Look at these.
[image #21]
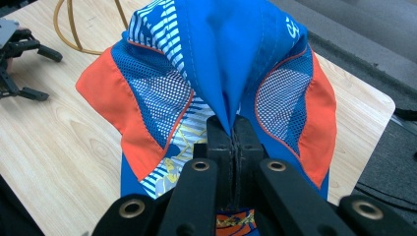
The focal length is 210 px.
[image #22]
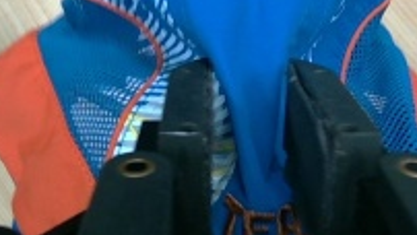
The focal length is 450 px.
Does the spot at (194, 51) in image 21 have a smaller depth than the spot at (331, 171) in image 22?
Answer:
No
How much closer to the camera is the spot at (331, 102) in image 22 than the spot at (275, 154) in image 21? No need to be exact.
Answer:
4 centimeters
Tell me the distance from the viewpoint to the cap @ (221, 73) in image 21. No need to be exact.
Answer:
10 centimeters
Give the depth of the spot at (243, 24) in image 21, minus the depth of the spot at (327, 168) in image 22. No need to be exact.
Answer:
3 centimeters
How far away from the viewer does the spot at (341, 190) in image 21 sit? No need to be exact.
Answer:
35 centimeters
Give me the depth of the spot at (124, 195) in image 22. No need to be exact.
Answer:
7 centimeters
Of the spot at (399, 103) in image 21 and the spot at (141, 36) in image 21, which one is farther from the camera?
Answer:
The spot at (399, 103) in image 21
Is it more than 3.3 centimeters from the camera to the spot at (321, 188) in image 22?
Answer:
Yes
